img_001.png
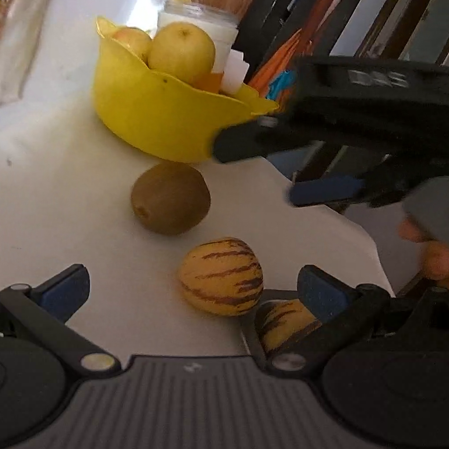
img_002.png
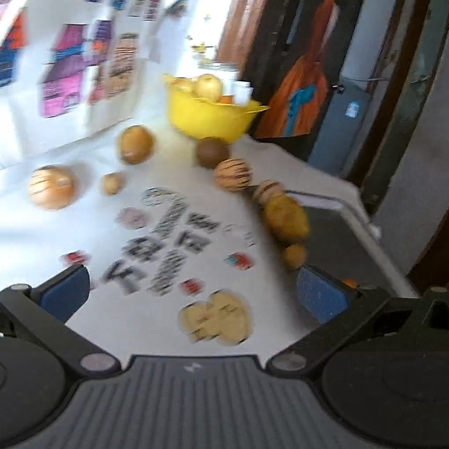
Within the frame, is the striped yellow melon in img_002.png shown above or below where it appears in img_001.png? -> Above.
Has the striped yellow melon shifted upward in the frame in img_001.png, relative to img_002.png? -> No.
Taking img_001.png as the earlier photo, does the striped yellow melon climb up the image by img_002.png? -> Yes.
